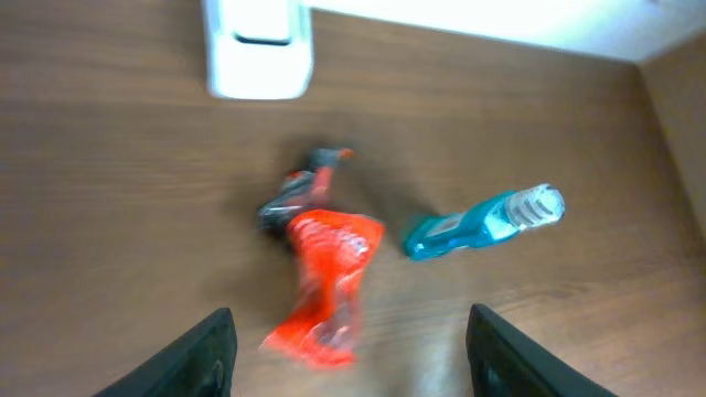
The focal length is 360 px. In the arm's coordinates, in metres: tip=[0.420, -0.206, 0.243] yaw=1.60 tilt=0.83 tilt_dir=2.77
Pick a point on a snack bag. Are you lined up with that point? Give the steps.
Snack bag: pixel (334, 237)
Going straight down, the gripper lands at: (241, 310)
Offset right in the image ~ 0.071 m
Offset up in the image ~ 0.065 m
Image right, in the arm's axes = (cos(yaw), sin(yaw)) = (cos(1.60), sin(1.60)) = (-0.029, 1.000)
Image up, in the arm's axes = (-sin(yaw), cos(yaw)) = (-1.000, -0.029)
Move = offset right * image right + offset up * image up = 0.071 * (-0.029, 1.000) + 0.065 * (-1.000, -0.029) = (-0.067, 0.069) m
Goal = tip + move = (0.420, -0.206) + (-0.067, 0.069) = (0.353, -0.137) m
Distance to move = sqrt((-0.067)**2 + 0.069**2) = 0.096 m
Lined up (within 0.02 m)? 0.096 >= 0.02, so no
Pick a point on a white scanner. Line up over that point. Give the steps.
White scanner: pixel (258, 29)
Going straight down, the gripper lands at: (241, 310)
Offset right in the image ~ -0.015 m (measured parallel to the ground, though from here the point appears right of the landing spot)
Offset up in the image ~ 0.251 m
Image right, in the arm's axes = (cos(yaw), sin(yaw)) = (cos(1.60), sin(1.60)) = (-0.029, 1.000)
Image up, in the arm's axes = (-sin(yaw), cos(yaw)) = (-1.000, -0.029)
Move = offset right * image right + offset up * image up = -0.015 * (-0.029, 1.000) + 0.251 * (-1.000, -0.029) = (-0.251, -0.022) m
Goal = tip + move = (0.420, -0.206) + (-0.251, -0.022) = (0.169, -0.228) m
Distance to move = sqrt((-0.251)**2 + (-0.022)**2) = 0.252 m
Lined up already (within 0.02 m)? 0.252 >= 0.02, so no
